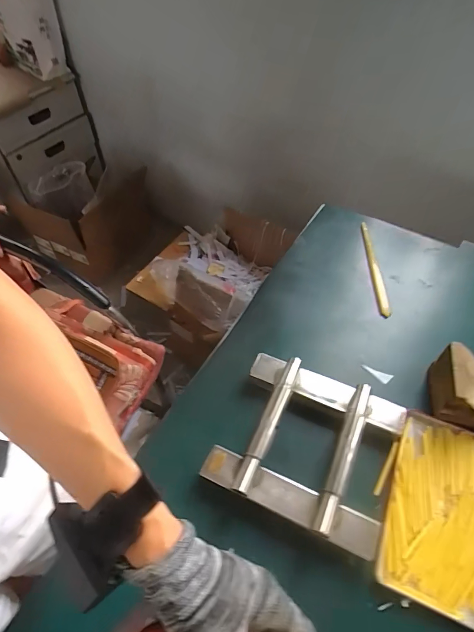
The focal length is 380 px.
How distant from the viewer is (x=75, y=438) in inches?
10.02

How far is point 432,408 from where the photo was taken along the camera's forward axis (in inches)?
19.23

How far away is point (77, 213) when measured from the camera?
131.2cm

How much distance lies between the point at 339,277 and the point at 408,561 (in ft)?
1.289

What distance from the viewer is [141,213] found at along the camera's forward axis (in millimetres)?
1645

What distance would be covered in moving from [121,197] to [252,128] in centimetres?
71.0

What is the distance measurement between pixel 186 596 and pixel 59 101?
157.4 cm

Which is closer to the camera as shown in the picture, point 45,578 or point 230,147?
point 45,578

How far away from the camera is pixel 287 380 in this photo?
1.567 feet

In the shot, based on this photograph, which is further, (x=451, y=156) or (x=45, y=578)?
(x=451, y=156)

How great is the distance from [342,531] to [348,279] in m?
0.373

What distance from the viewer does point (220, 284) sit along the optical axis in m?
1.036

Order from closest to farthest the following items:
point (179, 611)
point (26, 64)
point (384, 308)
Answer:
point (179, 611) < point (384, 308) < point (26, 64)

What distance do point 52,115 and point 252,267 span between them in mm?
914

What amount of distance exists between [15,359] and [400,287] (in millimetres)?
570

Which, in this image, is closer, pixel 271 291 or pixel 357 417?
pixel 357 417

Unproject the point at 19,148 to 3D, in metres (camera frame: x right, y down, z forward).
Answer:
(-0.768, -0.593, 1.340)

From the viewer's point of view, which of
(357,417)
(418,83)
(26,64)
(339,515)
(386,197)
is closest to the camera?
(339,515)

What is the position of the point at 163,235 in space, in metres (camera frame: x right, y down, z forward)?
(-0.325, -0.354, 1.667)

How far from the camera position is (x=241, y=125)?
116.5cm

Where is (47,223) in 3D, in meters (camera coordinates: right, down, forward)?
(-0.673, -0.328, 1.346)

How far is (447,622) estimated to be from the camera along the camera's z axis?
1.198ft

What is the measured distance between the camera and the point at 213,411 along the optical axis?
1.691 ft
